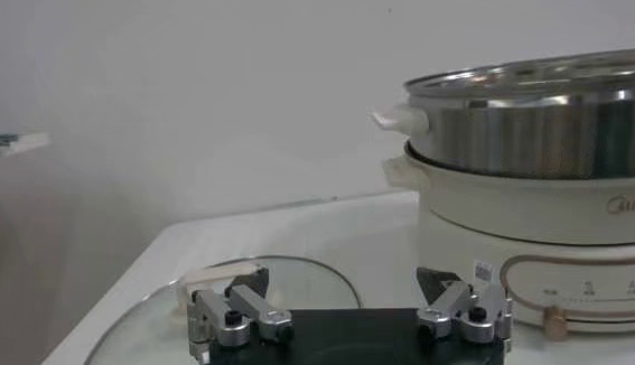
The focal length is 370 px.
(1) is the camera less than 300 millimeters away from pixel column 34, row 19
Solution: no
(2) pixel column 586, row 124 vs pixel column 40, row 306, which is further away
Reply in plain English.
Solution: Pixel column 40, row 306 is the farther one.
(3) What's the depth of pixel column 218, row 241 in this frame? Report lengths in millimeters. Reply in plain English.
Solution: About 611 millimeters.
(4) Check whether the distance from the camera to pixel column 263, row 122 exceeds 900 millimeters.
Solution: no
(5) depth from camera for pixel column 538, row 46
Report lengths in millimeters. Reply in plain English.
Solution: 645 millimeters from the camera.
